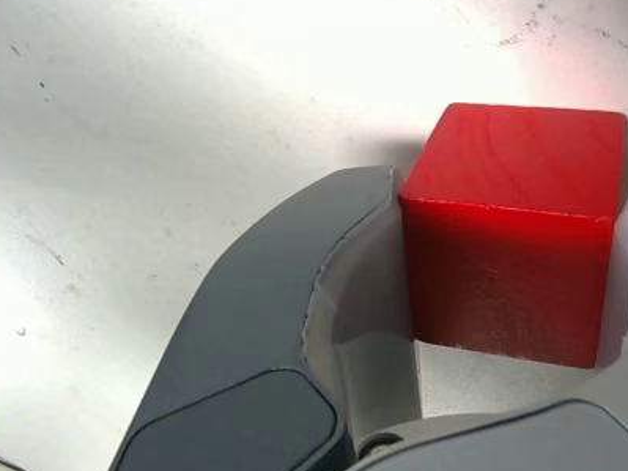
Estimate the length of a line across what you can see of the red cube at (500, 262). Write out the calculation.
Actual span: about 5.4 cm
Endpoints: (488, 352), (523, 107)
Apparent span = sqrt((523 - 488)^2 + (352 - 107)^2) = 247 px
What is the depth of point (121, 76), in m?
0.17
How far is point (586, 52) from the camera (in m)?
0.13
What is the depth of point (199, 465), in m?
0.07
